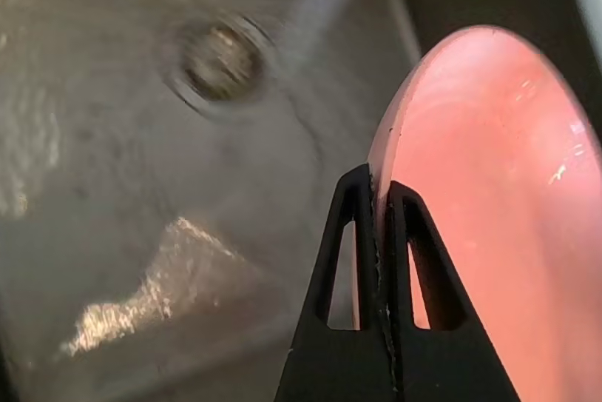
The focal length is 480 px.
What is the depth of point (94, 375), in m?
0.392
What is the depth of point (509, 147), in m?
0.212
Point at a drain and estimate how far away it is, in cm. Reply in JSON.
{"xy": [223, 64], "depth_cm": 48.6}
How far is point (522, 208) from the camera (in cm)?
21.7
